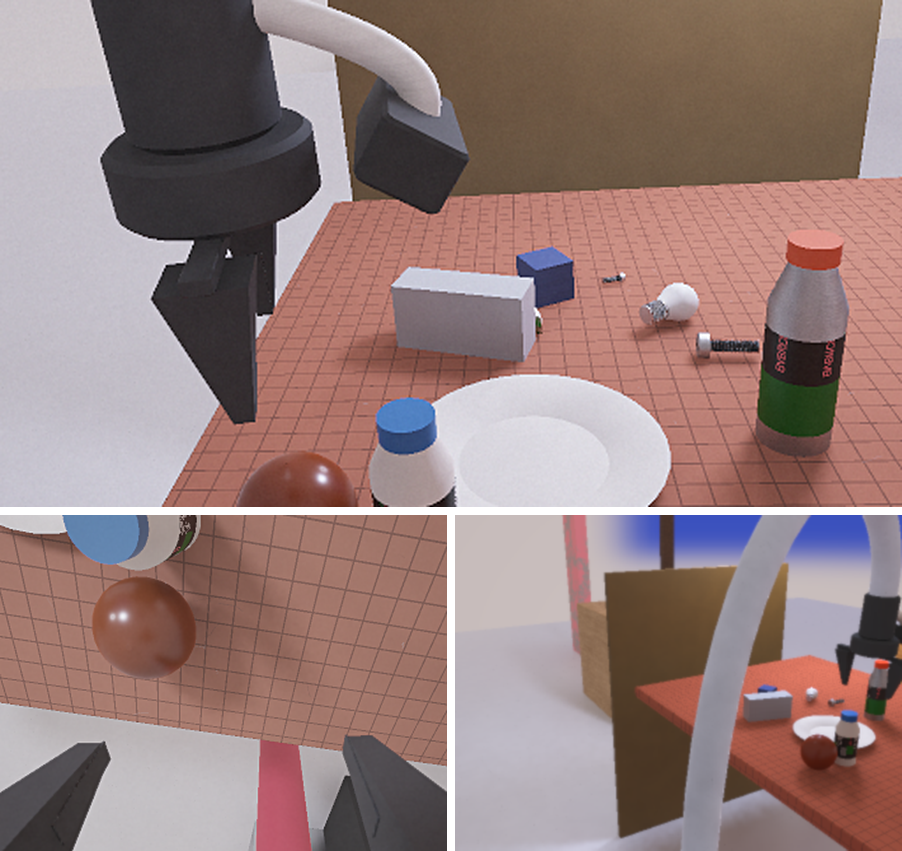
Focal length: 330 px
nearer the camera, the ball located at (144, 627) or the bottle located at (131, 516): The bottle
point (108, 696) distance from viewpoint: 12 inches
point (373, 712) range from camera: 11 inches
